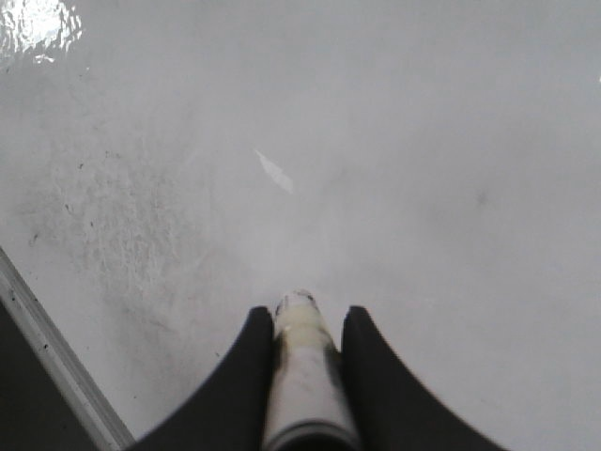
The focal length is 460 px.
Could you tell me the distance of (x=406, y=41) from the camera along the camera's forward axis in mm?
214

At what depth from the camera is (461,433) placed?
6.6 centimetres

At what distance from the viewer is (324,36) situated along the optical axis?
233mm

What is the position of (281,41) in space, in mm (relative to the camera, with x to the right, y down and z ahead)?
(-12, -92, 244)

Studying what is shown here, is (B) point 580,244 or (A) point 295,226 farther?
(A) point 295,226

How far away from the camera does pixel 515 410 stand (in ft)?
0.578

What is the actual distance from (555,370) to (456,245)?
0.058 metres

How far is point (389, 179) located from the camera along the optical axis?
0.209 meters

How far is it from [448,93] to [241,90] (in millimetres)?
109

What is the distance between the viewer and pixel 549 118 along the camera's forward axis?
0.604ft

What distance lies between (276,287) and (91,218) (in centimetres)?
13.7

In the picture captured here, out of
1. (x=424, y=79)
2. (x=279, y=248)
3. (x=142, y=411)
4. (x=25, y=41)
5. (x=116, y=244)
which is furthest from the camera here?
(x=25, y=41)

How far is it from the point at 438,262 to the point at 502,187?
0.132ft

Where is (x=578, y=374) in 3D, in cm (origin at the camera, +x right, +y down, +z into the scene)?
(10.0, 5.8, 16.9)

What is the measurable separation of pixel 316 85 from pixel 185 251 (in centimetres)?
11.3

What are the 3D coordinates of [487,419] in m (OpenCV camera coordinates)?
(0.071, 0.079, 0.180)

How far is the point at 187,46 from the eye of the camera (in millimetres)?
272

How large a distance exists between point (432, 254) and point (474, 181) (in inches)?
1.38

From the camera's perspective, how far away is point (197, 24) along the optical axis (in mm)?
270

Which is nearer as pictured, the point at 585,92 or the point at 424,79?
the point at 585,92

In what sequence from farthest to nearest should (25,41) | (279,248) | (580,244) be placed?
(25,41), (279,248), (580,244)

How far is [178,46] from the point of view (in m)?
0.274

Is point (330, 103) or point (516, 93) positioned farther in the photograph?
point (330, 103)
